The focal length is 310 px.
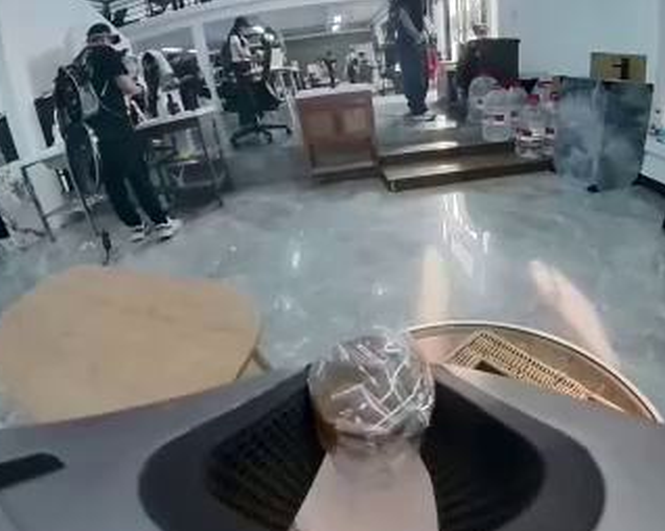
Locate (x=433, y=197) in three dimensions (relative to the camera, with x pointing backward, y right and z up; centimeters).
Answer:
(-219.7, 74.2, 49.3)

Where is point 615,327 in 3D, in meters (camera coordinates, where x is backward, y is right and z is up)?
(-0.974, 1.109, -0.288)

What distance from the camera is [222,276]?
1.78m

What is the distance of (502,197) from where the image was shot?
6.626ft

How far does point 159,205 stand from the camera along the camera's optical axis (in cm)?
234.2

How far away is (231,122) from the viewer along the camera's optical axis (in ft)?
10.54

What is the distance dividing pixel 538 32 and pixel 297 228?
344.7 centimetres

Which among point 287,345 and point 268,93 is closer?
point 287,345

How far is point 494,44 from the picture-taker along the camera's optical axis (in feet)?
8.21

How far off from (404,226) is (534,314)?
0.97 metres

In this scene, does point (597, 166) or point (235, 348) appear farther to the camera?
point (597, 166)

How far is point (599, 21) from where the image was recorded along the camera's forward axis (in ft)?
5.42

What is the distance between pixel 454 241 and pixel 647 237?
120.2 cm

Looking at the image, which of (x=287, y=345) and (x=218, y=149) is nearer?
(x=287, y=345)

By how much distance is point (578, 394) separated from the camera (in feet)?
1.10

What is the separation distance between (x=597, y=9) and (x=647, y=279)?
2476mm

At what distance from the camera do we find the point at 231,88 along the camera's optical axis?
2953 millimetres
